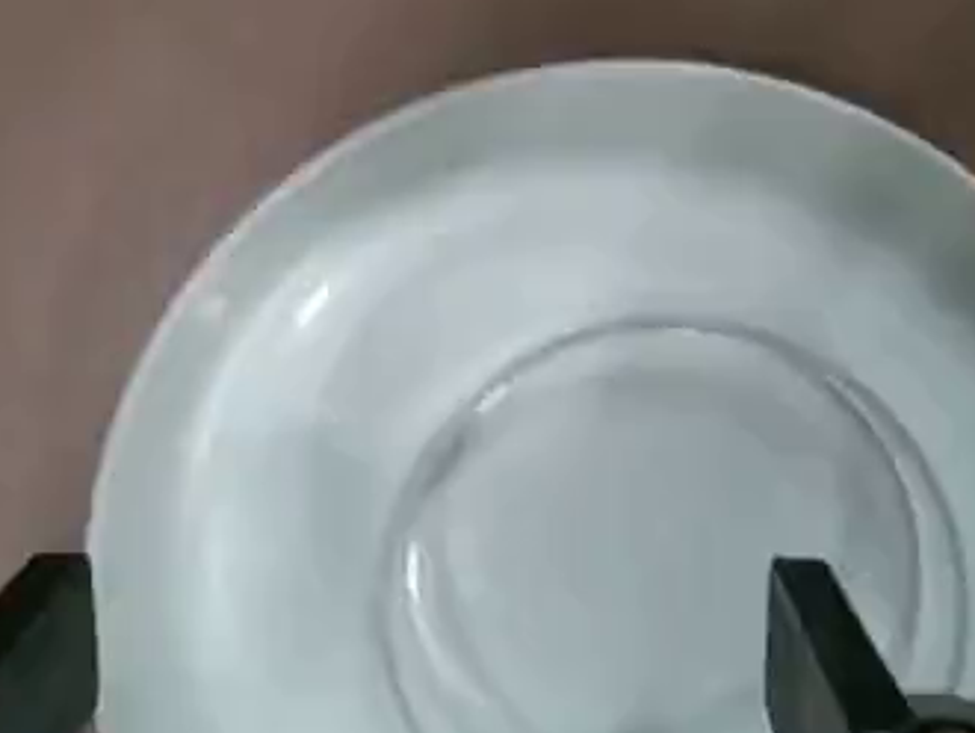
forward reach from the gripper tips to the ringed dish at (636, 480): 4.6 centimetres
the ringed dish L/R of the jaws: Right
